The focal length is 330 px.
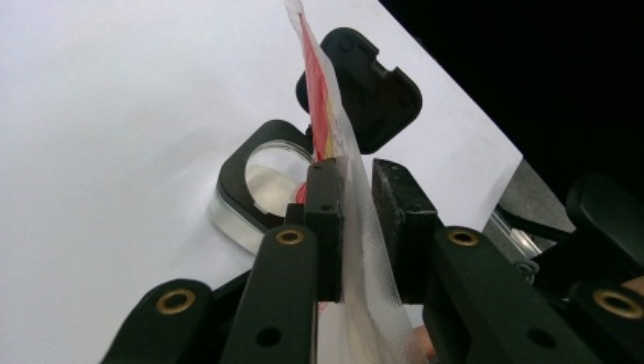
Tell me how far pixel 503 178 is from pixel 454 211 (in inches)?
4.30

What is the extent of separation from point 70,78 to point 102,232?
135 millimetres

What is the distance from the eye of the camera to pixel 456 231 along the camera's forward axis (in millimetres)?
79

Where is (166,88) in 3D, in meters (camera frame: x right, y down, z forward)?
(-0.142, -0.086, 0.300)

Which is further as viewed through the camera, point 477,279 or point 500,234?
point 500,234

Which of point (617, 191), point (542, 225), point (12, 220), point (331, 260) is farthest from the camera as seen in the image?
point (542, 225)

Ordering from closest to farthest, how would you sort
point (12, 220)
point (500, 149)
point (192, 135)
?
point (12, 220), point (192, 135), point (500, 149)

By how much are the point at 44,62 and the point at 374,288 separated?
1.074 ft

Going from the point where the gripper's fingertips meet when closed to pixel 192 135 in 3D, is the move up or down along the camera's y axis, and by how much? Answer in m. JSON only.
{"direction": "up", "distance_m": 0.044}

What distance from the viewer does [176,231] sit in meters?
0.263

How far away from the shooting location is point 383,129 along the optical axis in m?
0.211

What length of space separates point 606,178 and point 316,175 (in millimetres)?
424

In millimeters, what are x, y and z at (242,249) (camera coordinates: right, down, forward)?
(-67, 57, 279)

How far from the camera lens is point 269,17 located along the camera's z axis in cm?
37.7

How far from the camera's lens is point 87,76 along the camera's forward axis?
276mm

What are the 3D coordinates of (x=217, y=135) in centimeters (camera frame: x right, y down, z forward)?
(-9.6, -4.3, 30.5)

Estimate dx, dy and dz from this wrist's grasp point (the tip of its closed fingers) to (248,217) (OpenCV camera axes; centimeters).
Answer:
(-5.7, 2.1, 10.0)

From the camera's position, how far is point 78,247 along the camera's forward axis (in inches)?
9.18

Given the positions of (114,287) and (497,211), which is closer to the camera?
(114,287)

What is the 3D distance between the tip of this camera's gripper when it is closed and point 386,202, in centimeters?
2.1

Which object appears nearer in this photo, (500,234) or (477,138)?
(477,138)

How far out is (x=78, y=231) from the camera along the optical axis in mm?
237

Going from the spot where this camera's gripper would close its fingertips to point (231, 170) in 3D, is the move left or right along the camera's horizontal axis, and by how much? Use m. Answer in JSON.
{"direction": "left", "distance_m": 0.068}

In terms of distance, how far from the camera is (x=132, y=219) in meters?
0.253

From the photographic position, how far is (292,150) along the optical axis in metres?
0.241

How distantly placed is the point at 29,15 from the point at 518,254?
5.099ft

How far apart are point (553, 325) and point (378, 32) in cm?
45.1
